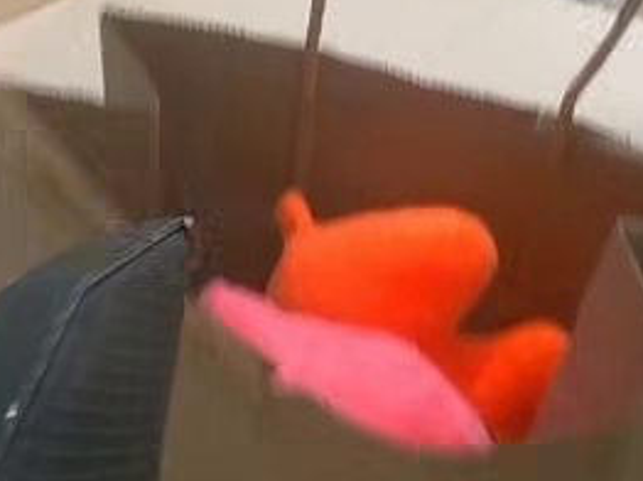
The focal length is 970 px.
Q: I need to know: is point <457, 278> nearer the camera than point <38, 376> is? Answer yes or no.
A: no
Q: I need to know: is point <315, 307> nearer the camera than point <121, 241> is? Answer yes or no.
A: no
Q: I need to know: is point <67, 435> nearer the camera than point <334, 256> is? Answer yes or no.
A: yes
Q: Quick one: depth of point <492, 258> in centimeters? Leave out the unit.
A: 27.4
